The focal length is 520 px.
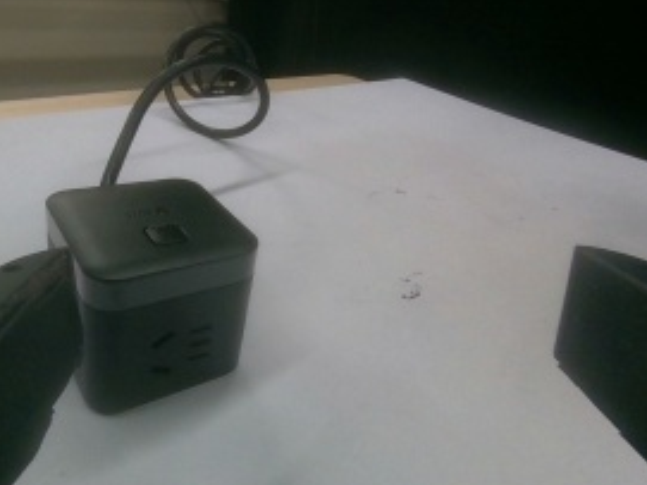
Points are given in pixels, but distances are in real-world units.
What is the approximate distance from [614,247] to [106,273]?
34.7 centimetres

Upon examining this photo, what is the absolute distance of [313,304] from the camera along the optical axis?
0.819 feet

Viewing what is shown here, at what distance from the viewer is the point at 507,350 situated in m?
0.252

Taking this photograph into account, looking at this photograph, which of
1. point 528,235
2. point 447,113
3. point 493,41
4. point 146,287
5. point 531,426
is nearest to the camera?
point 146,287

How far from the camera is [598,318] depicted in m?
0.087

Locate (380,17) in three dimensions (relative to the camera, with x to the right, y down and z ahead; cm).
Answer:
(12.5, -50.2, 116.8)

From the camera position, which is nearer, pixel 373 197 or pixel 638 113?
pixel 373 197

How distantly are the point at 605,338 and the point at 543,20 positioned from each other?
0.947 meters

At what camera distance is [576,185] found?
473 mm

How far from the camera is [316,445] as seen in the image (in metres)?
0.181

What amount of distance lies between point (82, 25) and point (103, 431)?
59.78 inches

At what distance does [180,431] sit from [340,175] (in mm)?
253

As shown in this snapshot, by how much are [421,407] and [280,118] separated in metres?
0.331

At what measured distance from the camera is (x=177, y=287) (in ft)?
0.520

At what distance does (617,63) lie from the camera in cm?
82.7

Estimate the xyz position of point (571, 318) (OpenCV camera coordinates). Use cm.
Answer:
(4.2, 1.3, 9.3)

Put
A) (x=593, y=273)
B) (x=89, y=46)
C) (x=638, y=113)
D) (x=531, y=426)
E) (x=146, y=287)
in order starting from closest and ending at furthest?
1. (x=593, y=273)
2. (x=146, y=287)
3. (x=531, y=426)
4. (x=638, y=113)
5. (x=89, y=46)

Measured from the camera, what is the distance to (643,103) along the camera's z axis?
0.814 metres

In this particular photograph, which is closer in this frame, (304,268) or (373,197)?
(304,268)

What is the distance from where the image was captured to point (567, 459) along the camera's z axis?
202 millimetres

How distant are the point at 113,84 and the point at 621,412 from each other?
5.532ft

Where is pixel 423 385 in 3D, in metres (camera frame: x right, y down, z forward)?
(0.040, 0.059, 0.219)

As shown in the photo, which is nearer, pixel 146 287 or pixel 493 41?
pixel 146 287
